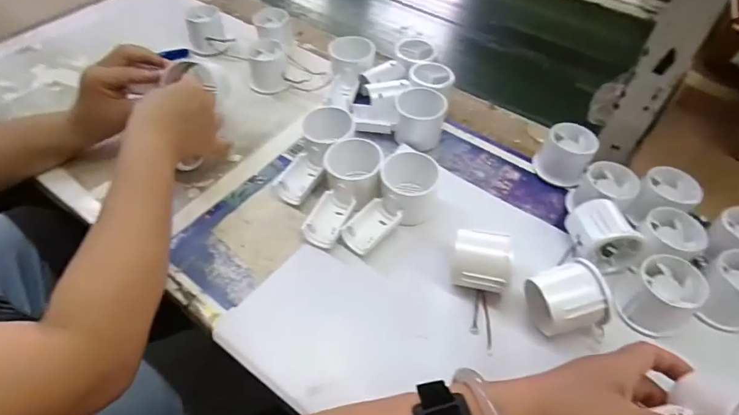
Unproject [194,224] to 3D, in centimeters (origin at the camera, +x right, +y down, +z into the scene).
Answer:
(-17.8, 1.7, 44.2)

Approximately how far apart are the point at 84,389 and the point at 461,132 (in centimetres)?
44.9

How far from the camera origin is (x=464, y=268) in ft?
1.233

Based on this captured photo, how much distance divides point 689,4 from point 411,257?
324 millimetres

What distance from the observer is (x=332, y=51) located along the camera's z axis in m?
0.563

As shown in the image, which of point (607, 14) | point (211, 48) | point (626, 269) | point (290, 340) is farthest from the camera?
point (607, 14)

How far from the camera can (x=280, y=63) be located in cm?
57.4

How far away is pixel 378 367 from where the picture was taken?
360mm

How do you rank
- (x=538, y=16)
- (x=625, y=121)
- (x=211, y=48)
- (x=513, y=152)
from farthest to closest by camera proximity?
(x=538, y=16) → (x=211, y=48) → (x=513, y=152) → (x=625, y=121)

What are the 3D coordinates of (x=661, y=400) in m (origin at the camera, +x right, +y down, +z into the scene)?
(0.216, 0.142, 0.315)

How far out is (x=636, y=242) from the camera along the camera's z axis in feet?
1.275

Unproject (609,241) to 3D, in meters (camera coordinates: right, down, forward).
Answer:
(0.214, 0.030, 0.382)

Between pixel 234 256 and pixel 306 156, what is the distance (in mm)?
135

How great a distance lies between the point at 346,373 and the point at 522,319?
0.161 metres

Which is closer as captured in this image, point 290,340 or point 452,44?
point 290,340

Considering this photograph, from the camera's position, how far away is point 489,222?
440 millimetres

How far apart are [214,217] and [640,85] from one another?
1.478 feet

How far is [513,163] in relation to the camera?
1.683 ft

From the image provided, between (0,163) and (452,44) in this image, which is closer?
(0,163)

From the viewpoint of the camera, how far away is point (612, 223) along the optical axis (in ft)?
1.309

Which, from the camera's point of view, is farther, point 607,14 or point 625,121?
point 607,14

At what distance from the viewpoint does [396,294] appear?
0.406 m

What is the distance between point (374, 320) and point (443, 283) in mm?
74
